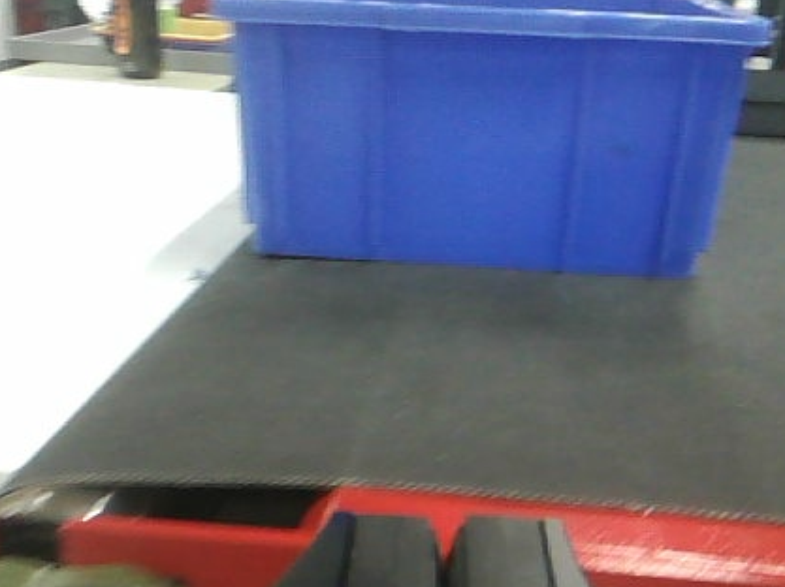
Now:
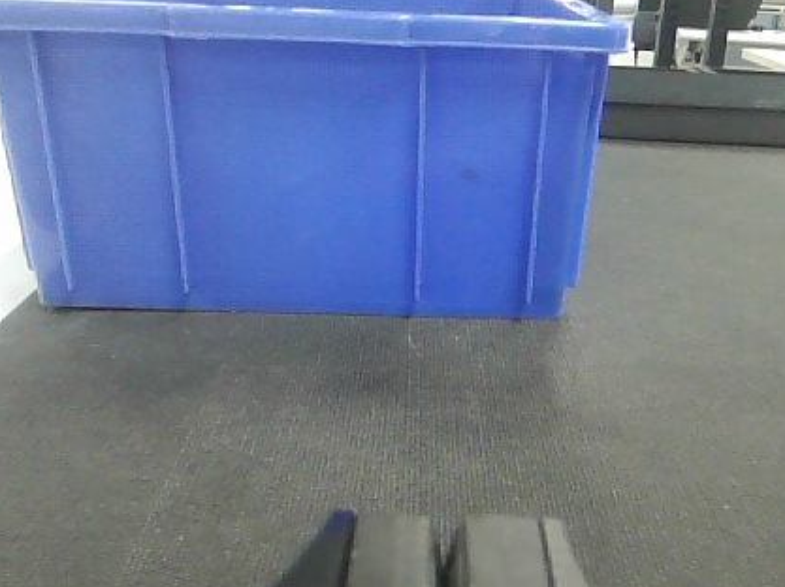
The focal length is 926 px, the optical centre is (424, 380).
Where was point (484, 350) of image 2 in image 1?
[625, 301]
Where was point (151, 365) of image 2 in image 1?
[350, 299]
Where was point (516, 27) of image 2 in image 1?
[671, 23]
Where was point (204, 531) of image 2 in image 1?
[416, 411]
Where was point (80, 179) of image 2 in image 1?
[295, 147]
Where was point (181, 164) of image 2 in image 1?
[378, 136]
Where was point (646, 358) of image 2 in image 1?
[768, 312]
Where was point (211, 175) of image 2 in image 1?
[402, 146]
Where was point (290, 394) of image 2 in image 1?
[466, 324]
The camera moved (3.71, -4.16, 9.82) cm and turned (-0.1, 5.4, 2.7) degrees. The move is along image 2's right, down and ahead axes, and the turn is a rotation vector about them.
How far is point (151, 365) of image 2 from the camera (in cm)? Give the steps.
Match in image 1: (350, 299)
Lens distortion: small
Without the rotation = (350, 299) rotated by (0.1, -5.4, -2.7) degrees = (257, 302)
Disparity in x = 257 − 151 = 106 px
Pixels from centre = 257 − 424 = -167 px
Depth = (focal length × move right − pixels from centre × move ahead) / disparity = (926 × 3.71 − (-167) × 9.82) / 106 = (3435.46 − (-1639.94)) / 106 = 5075.4 / 106 = 47.9 cm
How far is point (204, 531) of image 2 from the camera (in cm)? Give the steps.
Match in image 1: (416, 411)
Lens distortion: small
Without the rotation = (416, 411) rotated by (0.1, -5.4, -2.7) degrees = (330, 412)
Disparity in x = 330 − 204 = 126 px
Pixels from centre = 330 − 424 = -94 px
Depth = (focal length × move right − pixels from centre × move ahead) / disparity = (926 × 3.71 − (-94) × 9.82) / 126 = (3435.46 − (-923.08)) / 126 = 4358.54 / 126 = 34.6 cm
